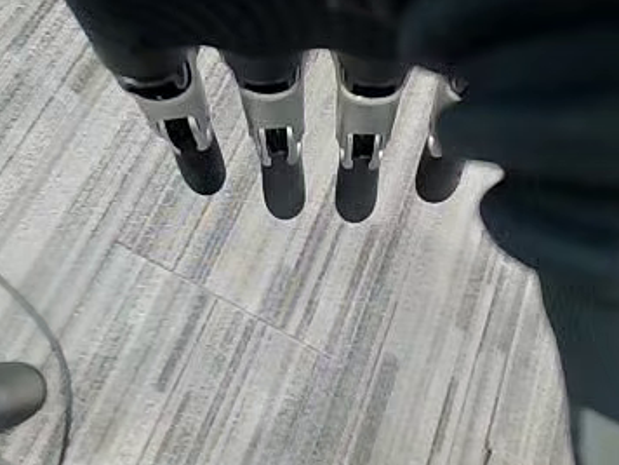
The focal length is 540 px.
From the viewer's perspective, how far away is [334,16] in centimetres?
8.4

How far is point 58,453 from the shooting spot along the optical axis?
0.532 metres

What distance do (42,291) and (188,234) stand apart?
0.164 meters

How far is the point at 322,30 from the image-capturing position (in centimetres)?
8.7

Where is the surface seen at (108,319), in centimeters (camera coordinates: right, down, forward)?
(-21.2, 9.4, 58.1)

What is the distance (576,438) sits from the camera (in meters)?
0.078

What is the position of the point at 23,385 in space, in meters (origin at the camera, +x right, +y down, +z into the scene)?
(-0.277, 0.150, 0.529)

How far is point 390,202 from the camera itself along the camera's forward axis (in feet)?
2.618

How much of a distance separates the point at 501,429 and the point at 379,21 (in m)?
0.867

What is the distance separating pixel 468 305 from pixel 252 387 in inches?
15.07

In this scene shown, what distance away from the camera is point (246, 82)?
12.9cm

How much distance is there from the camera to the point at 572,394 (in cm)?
7.5

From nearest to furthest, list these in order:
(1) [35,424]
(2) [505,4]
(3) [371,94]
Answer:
1. (2) [505,4]
2. (3) [371,94]
3. (1) [35,424]

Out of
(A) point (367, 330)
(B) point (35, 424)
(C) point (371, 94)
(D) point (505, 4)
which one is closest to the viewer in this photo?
(D) point (505, 4)

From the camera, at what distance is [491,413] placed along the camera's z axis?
817 mm

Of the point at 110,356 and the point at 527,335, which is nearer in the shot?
the point at 110,356

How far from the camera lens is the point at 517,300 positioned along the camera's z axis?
0.897 m

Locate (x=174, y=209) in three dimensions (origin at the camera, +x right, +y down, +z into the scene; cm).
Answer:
(-15.4, -2.4, 64.0)

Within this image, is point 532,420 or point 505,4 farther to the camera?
point 532,420

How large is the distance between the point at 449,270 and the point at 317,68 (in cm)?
35.3

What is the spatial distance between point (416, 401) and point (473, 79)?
2.430ft

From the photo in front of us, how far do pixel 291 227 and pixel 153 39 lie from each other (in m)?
0.614

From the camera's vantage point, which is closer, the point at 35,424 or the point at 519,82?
the point at 519,82
